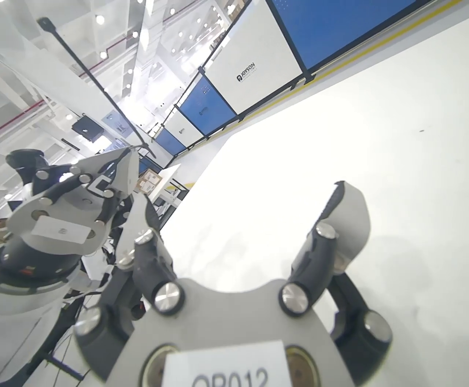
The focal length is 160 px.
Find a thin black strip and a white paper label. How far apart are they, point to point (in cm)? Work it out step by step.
Thin black strip: at (274, 12), depth ≈ 151.7 cm
White paper label: at (259, 364), depth ≈ 4.3 cm
Difference in the image plane ≈ 163.3 cm
Depth difference = 151.7 - 4.3 = 147.4 cm
Straight-line distance = √(difference in the image plane² + depth difference²) = √(163.3² + 147.4²) = 220.0 cm
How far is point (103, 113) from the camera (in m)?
2.814
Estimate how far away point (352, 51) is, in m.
1.529
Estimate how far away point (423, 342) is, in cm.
10.1
